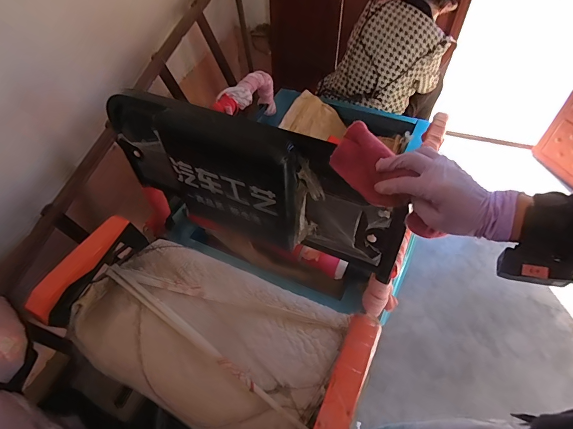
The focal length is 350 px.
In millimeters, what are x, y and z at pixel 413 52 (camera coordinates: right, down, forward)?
(491, -626, 1357)

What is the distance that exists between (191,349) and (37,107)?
1.036 meters

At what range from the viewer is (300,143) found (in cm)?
53.9

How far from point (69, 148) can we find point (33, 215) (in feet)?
0.871

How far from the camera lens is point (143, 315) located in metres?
0.780

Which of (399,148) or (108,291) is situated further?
(399,148)

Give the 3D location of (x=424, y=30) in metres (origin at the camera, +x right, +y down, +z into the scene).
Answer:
(0.513, -0.688, 1.309)

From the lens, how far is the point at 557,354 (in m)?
1.383

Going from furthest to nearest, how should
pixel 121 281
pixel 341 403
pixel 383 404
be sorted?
pixel 383 404
pixel 121 281
pixel 341 403

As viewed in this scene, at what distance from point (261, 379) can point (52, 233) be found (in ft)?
2.544

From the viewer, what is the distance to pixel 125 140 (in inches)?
28.65

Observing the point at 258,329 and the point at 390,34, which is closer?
the point at 258,329

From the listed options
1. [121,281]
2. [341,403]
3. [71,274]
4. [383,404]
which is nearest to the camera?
[341,403]

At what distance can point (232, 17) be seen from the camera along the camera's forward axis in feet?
6.590

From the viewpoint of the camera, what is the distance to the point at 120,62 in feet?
4.642

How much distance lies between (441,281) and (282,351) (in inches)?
40.16

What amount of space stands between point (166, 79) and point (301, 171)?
1.140m

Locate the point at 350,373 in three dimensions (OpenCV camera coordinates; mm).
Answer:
(104, 261, 575)

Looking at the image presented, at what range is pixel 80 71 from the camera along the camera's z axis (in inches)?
51.39

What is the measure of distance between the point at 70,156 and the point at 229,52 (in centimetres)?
124.3

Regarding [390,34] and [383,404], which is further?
[390,34]

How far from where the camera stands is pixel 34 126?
1199 millimetres

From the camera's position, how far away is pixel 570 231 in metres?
0.378
